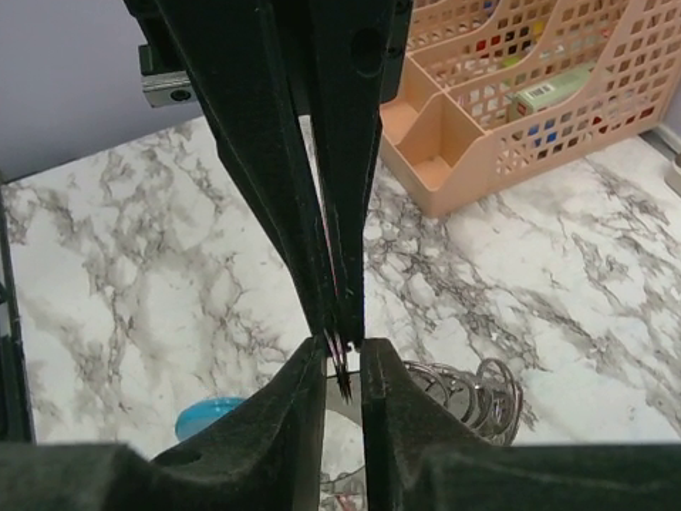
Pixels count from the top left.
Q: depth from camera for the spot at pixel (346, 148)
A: approximately 12.9cm
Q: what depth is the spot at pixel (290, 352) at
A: approximately 51.3cm
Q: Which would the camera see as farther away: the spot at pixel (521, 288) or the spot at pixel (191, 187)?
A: the spot at pixel (191, 187)
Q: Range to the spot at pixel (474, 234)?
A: approximately 57.9cm
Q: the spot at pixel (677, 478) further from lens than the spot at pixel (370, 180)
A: no
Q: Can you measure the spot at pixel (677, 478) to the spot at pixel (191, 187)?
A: approximately 67.1cm
